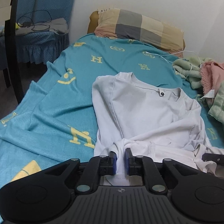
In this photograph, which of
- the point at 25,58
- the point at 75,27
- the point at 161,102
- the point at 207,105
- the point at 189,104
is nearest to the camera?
the point at 161,102

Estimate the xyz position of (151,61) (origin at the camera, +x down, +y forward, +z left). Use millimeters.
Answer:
(-242, 560, -182)

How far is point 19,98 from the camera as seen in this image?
0.67 meters

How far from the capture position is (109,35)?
0.71 metres

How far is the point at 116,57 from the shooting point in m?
0.49

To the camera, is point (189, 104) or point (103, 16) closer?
point (189, 104)

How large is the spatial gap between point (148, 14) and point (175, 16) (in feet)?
0.84

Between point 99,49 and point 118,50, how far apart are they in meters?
0.09

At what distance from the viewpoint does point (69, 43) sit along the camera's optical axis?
1.06 meters

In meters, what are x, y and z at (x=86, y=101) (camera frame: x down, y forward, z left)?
(-0.021, 0.259, 0.051)

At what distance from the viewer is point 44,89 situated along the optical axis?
10.63 inches

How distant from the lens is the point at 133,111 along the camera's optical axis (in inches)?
9.25

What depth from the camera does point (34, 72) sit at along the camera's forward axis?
0.99m

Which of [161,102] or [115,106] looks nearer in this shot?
[115,106]

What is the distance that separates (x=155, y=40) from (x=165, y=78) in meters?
0.50

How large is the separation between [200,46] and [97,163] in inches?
58.24

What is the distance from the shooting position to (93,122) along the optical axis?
0.758ft

